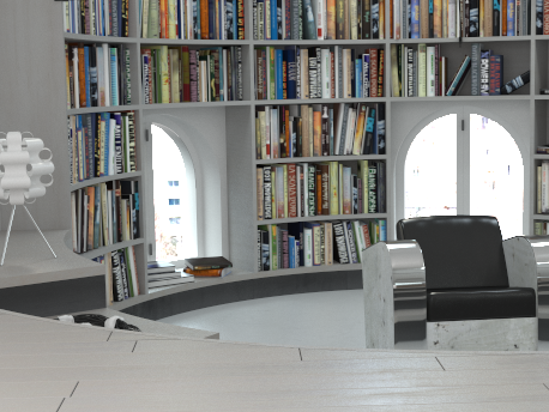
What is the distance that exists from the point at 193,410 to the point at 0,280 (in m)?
1.85

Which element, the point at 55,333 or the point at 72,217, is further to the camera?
the point at 72,217

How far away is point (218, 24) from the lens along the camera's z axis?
6.62 metres

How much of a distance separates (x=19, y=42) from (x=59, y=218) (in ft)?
2.88

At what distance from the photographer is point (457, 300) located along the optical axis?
4.78m

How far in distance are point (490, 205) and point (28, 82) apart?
28.0 metres

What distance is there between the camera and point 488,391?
2421 mm

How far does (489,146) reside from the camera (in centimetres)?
3196

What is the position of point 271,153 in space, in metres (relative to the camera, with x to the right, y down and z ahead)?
(-0.02, -0.34, 6.88)

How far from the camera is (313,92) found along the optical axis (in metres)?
6.98

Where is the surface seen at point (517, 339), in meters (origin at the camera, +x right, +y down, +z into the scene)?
(1.10, 0.61, 4.82)

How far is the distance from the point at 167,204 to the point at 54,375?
25228 millimetres

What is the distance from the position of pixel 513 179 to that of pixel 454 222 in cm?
2759

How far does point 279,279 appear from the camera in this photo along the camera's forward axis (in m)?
6.96

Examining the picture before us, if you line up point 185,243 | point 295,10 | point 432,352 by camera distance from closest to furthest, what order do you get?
point 432,352 < point 295,10 < point 185,243

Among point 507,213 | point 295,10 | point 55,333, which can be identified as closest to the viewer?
point 55,333

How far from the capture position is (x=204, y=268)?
22.0 feet

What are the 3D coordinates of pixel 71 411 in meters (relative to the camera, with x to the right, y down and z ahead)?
(-0.45, 0.45, 2.34)

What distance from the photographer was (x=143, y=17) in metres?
6.15

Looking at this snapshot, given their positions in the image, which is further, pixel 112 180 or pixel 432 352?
pixel 112 180

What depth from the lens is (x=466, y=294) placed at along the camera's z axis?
4.79m

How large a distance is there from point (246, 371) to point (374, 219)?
4.79 m

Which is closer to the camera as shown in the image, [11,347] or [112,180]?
[11,347]
